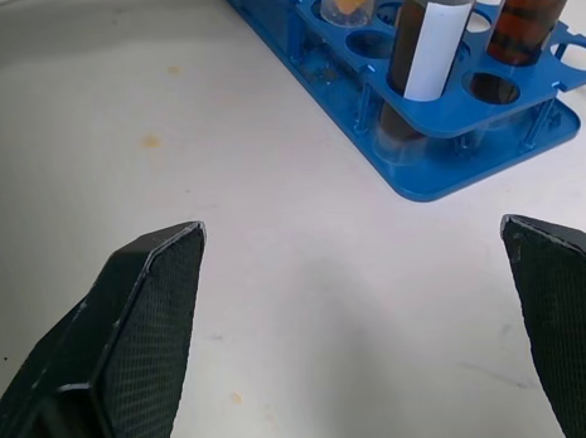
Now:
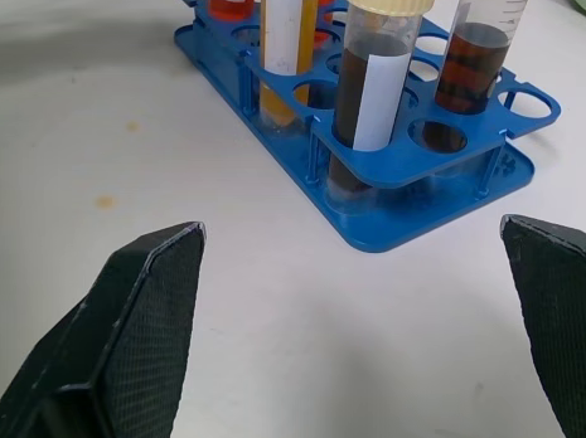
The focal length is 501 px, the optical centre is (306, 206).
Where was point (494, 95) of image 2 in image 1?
[547, 46]
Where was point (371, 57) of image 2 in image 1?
[429, 5]
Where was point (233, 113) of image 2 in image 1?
[278, 61]
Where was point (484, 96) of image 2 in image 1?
[538, 48]
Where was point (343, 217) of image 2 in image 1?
[391, 166]
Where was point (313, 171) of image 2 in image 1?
[363, 120]
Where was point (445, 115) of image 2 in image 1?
[497, 66]
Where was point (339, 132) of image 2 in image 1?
[394, 82]
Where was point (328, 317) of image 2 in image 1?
[378, 261]
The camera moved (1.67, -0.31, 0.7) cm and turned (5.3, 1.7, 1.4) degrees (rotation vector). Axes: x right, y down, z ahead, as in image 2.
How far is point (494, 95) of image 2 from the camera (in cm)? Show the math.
Match in image 1: (547, 46)
Lens distortion: small
With the camera's turn undone = (547, 46) rotated by (-5.3, -1.7, -1.4) degrees = (520, 92)
Shift in x = 520 − 494 = 26 px
Pixels from centre = 520 − 306 = 214 px
Depth = (focal length × move right − pixels from centre × move ahead) ÷ shift = (501 × 1.67 − 214 × 0.7) ÷ 26 = (836.67 − 149.8) ÷ 26 = 686.87 ÷ 26 = 26.4 cm
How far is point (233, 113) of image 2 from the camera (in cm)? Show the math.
Match in image 1: (278, 61)
Lens distortion: small
With the camera's turn undone = (278, 61) rotated by (-5.3, -1.7, -1.4) degrees = (261, 111)
Shift in x = 261 − 233 = 28 px
Pixels from centre = 261 − 306 = -45 px
Depth = (focal length × move right − pixels from centre × move ahead) ÷ shift = (501 × 1.67 − (-45) × 0.7) ÷ 28 = (836.67 − (-31.5)) ÷ 28 = 868.17 ÷ 28 = 31.0 cm
